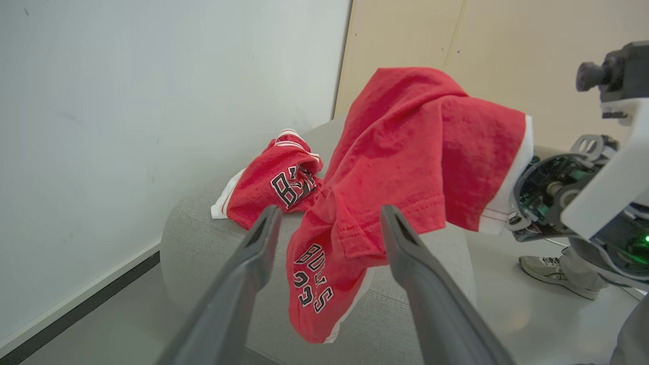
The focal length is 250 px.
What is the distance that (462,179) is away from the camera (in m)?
0.165

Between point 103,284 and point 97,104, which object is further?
point 103,284

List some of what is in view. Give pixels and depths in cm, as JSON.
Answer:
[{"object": "red jersey", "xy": [416, 147], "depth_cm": 16.2}, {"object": "white wall", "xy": [126, 101], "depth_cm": 50.0}, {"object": "grey seat", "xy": [197, 228], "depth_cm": 40.9}, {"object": "floor", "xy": [507, 314], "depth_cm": 72.8}]

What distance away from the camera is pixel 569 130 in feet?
3.961

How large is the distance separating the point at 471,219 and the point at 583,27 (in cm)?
155.7

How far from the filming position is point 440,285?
6.8 cm

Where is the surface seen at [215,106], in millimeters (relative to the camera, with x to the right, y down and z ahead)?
(-327, -260, 727)

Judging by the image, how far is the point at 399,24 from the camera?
4.023 feet

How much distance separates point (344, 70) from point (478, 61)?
692mm

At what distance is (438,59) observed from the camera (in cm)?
124.6

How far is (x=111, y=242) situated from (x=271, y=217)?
67.8 centimetres

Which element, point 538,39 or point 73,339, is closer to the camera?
point 73,339

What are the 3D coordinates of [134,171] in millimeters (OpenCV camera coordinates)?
(-445, -52, 562)

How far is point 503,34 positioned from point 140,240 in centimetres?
167.7

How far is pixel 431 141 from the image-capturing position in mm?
155

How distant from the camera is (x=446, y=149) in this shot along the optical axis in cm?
16.3

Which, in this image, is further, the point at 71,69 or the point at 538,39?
the point at 538,39

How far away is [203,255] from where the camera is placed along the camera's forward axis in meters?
0.399
